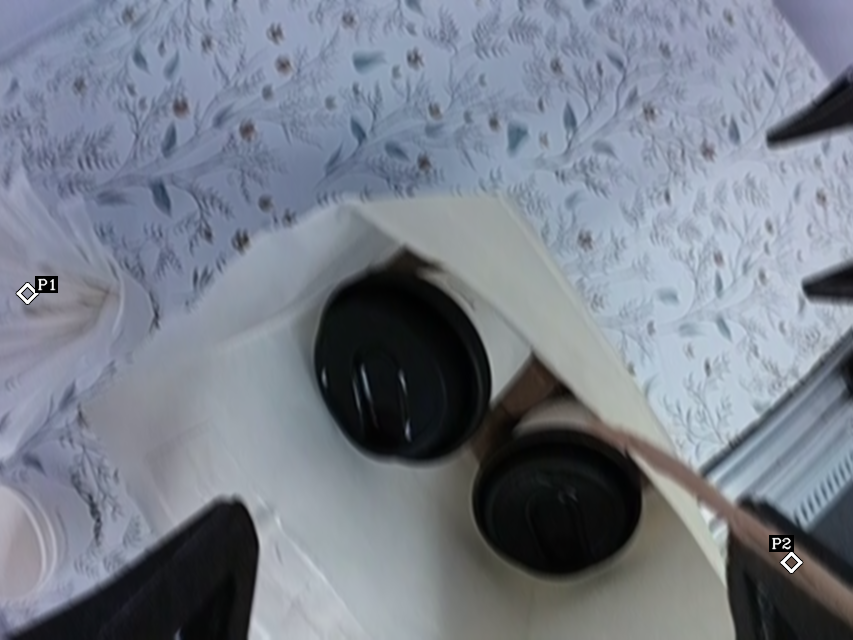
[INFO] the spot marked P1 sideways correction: Left 12 in.
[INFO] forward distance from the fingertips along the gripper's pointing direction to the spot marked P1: 7 in.
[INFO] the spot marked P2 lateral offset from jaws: Right 2 in.
